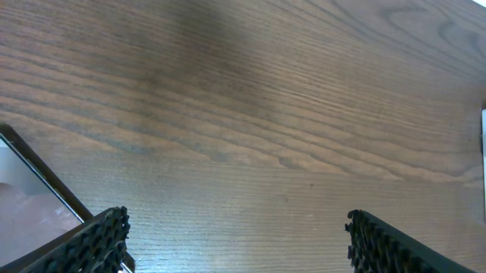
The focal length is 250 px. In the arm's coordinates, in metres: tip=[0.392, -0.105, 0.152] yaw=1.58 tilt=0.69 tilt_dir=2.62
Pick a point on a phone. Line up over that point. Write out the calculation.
Phone: pixel (42, 211)
Spot straight below the gripper: (180, 189)
Error right in the picture ≈ -0.107 m
Error up in the picture ≈ -0.014 m
Picture right, in the arm's axes = (cos(yaw), sin(yaw)) = (cos(1.58), sin(1.58)) = (-0.009, 1.000)
Picture up, in the arm's axes = (-sin(yaw), cos(yaw)) = (-1.000, -0.009)
Move = error right * picture right + error up * picture up = -0.107 * (-0.009, 1.000) + (-0.014) * (-1.000, -0.009) = (0.015, -0.107) m
Goal = tip + move = (0.392, -0.105) + (0.015, -0.107) = (0.407, -0.212) m
Distance to move = sqrt(0.015^2 + (-0.107)^2) = 0.108 m
Lined up before the move (within 0.02 m)? 0.108 >= 0.02, so no
